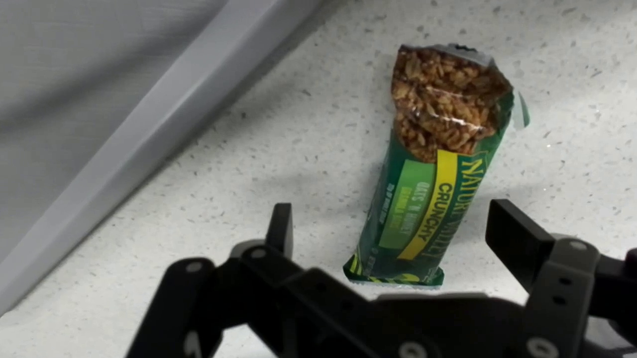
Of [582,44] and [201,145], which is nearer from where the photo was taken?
[582,44]

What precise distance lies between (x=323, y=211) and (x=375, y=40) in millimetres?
94

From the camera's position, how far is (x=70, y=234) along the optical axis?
0.186 m

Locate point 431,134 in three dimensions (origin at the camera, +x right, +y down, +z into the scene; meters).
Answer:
(0.041, -0.015, 0.136)

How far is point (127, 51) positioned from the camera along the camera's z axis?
13.9 cm

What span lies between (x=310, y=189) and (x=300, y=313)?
0.331ft

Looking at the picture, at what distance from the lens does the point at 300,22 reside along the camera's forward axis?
0.380ft

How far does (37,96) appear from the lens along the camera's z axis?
152mm

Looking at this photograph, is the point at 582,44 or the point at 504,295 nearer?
the point at 582,44

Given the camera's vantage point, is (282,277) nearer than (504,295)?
Yes

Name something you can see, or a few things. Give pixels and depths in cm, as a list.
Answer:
- white speckled countertop (249, 164): 17.6 cm

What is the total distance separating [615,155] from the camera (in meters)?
0.167

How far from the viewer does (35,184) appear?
0.603 ft

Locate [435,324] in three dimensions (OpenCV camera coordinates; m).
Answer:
(0.027, 0.035, 0.085)

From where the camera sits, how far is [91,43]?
0.137 metres

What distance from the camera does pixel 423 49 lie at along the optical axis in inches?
5.06

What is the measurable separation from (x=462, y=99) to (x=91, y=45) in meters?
0.140

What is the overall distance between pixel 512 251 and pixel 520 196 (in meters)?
0.055
